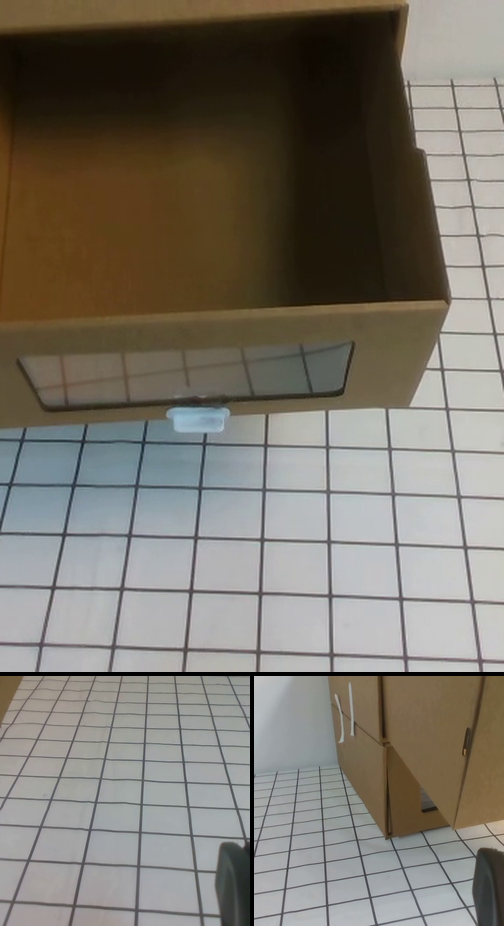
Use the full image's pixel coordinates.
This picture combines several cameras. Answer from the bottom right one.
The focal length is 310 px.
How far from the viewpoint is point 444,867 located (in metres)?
0.384

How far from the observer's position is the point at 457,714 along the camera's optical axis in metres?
0.202

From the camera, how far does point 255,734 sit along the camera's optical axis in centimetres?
65.5

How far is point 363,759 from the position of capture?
0.466 m

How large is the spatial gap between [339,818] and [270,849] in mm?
115

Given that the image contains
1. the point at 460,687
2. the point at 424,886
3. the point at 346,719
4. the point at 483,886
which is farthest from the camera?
the point at 346,719

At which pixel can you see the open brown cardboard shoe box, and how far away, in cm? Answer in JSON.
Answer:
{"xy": [423, 728], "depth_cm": 25.7}

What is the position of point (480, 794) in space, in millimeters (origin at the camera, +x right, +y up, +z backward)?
(71, 5, -222)

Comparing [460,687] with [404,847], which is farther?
[404,847]

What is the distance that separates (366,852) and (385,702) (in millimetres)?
191

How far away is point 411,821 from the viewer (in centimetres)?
43.0

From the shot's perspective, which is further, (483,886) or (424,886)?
(424,886)

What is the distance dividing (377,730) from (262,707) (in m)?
0.364

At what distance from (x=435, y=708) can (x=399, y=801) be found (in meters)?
0.191

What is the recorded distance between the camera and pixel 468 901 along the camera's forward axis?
333 mm

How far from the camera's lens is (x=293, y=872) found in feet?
1.269

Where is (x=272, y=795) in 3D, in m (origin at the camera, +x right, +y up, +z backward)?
(-0.198, 0.011, -0.588)

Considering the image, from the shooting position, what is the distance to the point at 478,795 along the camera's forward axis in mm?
222
